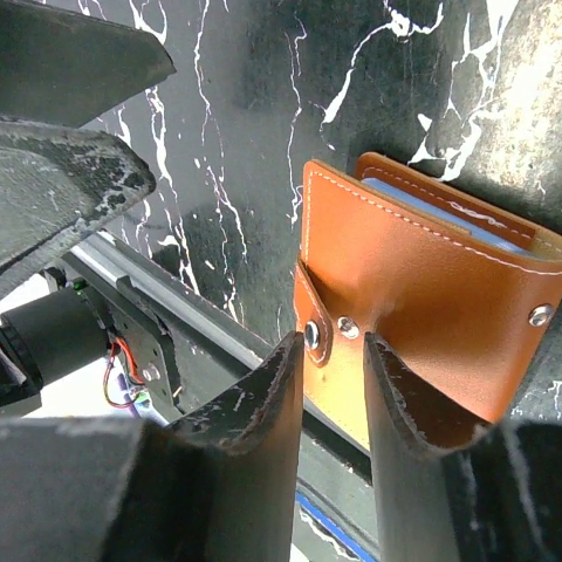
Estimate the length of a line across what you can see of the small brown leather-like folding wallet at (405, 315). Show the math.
Physical size ≈ 8.0 cm
Opposite edges: (296, 266), (526, 369)
Apparent size = √((526 - 296)² + (369 - 266)²) = 252 px
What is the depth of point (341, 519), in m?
0.255
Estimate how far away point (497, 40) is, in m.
0.106
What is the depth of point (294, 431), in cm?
11.7
